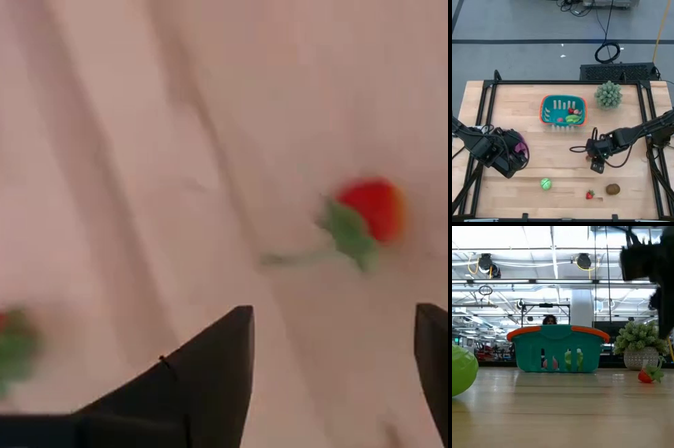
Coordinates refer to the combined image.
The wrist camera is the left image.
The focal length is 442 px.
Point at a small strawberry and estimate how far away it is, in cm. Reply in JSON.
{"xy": [368, 211], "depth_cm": 15.0}
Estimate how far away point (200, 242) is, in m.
0.18
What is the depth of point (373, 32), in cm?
15.8
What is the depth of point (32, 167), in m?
0.20
